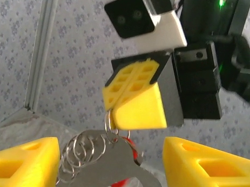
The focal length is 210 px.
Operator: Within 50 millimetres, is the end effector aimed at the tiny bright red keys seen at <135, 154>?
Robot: yes
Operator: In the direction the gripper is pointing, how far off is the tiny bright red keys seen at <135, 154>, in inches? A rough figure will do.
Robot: 1 inch
